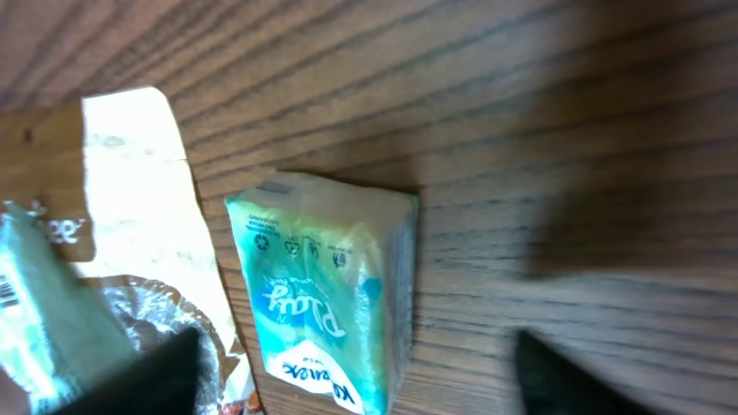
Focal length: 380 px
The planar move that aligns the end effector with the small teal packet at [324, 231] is 10 millimeters to the left and 28 millimeters up.
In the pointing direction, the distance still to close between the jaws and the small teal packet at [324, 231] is 8 millimeters.
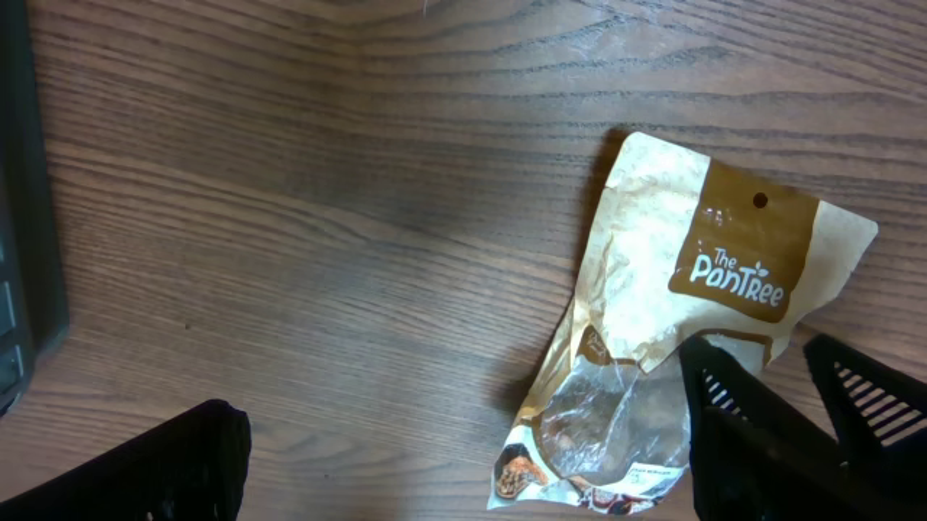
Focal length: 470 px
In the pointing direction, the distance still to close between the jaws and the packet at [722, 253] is 142 millimeters.
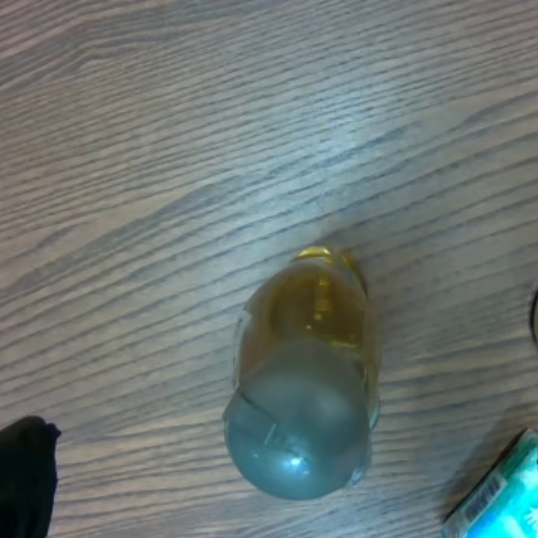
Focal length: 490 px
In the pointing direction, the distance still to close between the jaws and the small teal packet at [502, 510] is 96 millimeters.
